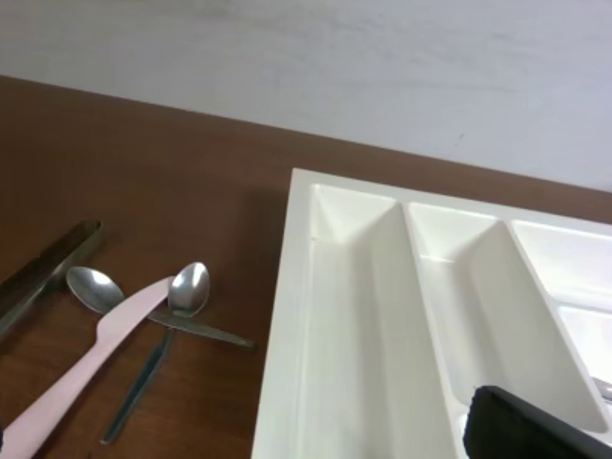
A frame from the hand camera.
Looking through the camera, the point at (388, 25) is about 54.8 centimetres away.
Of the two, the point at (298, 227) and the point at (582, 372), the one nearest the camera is the point at (582, 372).
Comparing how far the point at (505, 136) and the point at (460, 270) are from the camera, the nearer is the point at (460, 270).
